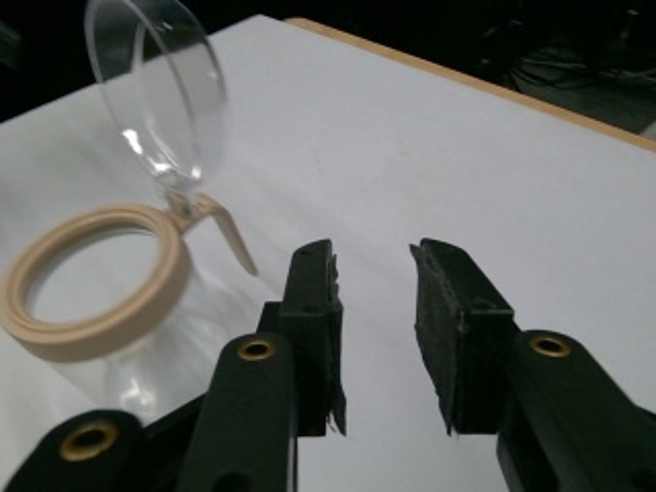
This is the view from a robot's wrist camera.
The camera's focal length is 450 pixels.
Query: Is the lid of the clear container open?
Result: Yes, the lid is tipped up and open.
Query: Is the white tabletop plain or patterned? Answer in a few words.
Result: Plain, no pattern
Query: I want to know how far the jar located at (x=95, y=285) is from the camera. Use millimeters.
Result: About 312 mm.
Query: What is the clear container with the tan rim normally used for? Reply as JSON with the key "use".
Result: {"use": "storing food or other small items"}
